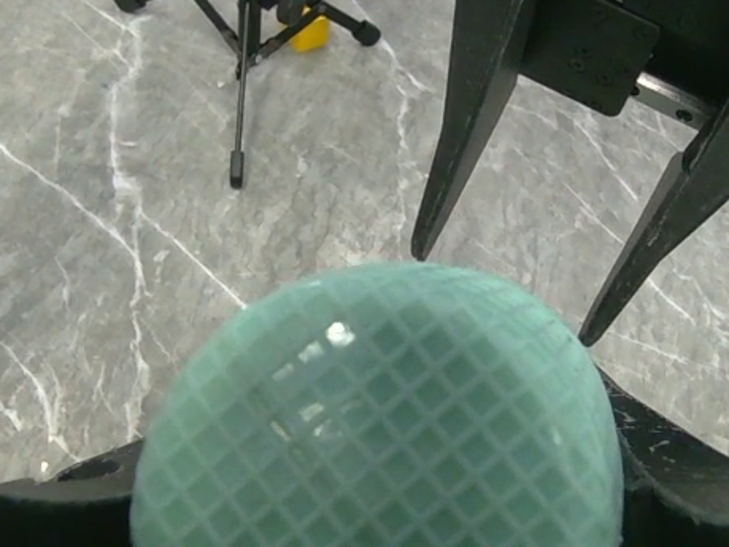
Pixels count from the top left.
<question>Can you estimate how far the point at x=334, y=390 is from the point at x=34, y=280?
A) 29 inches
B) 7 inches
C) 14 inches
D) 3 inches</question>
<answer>C</answer>
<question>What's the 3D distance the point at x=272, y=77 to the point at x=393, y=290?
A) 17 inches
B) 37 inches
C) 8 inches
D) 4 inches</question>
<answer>A</answer>
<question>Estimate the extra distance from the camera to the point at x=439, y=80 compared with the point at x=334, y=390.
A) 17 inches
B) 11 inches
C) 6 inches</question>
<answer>A</answer>
